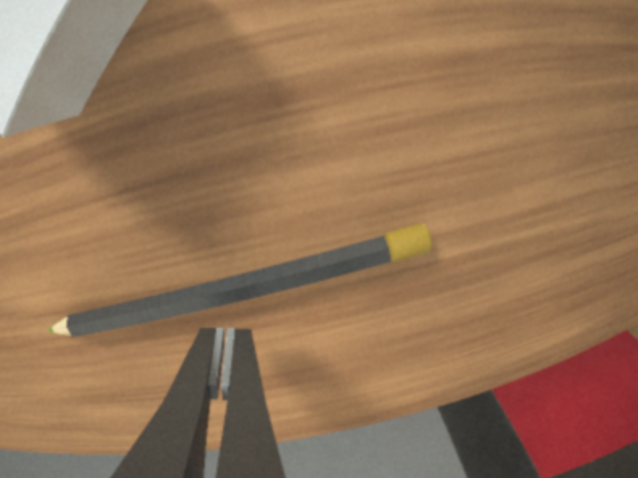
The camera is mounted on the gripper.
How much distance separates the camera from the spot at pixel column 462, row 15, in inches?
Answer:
about 4.1 inches
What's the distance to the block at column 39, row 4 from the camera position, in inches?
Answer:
about 2.1 inches
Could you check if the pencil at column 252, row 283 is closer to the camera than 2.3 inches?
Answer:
no
